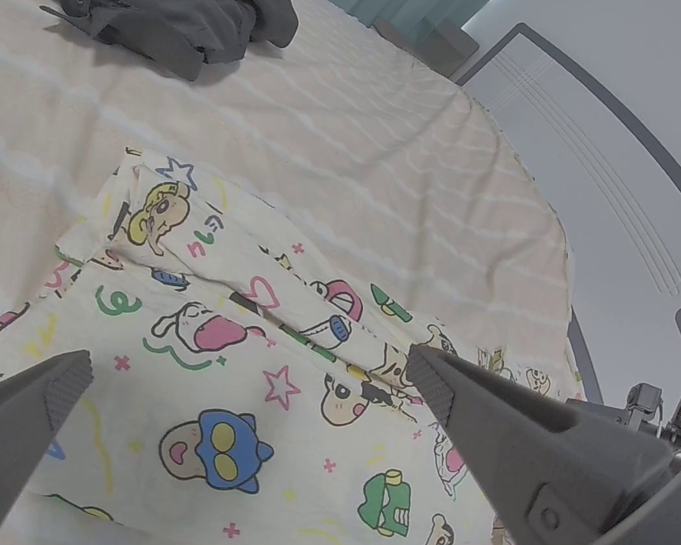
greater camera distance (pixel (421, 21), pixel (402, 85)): pixel (421, 21)
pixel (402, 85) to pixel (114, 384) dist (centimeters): 87.1
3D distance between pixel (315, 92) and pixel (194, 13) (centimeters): 24.6
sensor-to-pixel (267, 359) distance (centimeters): 18.9
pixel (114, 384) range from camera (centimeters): 12.9
